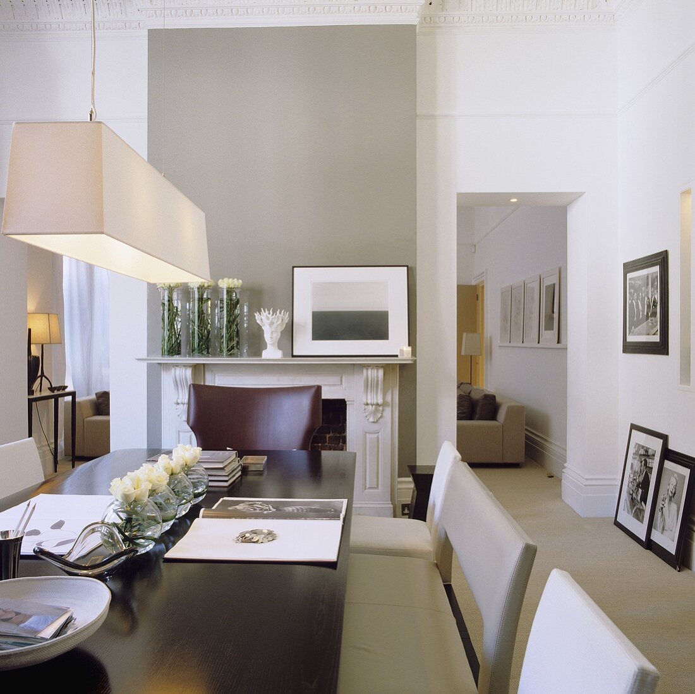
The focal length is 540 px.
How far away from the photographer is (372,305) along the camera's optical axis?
3.68 m

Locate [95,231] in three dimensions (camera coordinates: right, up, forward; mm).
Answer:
(-541, 248, 1167)

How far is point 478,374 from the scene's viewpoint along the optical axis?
9258mm

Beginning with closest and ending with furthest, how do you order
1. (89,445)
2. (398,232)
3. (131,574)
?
(131,574)
(398,232)
(89,445)

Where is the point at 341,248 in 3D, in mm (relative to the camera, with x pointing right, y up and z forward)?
(-41, 675, 3719)

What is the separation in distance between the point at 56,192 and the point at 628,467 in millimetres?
3535

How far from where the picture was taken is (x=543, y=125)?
3791 millimetres

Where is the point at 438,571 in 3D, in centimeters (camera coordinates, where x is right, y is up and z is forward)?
(29, -72, 173)

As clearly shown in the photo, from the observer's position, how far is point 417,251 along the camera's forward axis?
3797 mm

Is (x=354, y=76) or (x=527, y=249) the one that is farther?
(x=527, y=249)

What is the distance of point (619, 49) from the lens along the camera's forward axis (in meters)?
3.74

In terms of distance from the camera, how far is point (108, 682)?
29.1 inches

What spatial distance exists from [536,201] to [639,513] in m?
2.24

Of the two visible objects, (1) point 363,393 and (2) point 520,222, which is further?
(2) point 520,222

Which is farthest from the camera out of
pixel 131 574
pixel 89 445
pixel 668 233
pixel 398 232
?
pixel 89 445

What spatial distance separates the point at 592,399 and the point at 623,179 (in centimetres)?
152

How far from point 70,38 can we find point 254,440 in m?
3.25

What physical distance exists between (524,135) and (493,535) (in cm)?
335

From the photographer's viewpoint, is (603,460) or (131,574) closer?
(131,574)

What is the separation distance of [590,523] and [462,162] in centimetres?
261

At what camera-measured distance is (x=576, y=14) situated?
375cm

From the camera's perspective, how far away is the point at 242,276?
3727mm

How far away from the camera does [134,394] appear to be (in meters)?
3.84
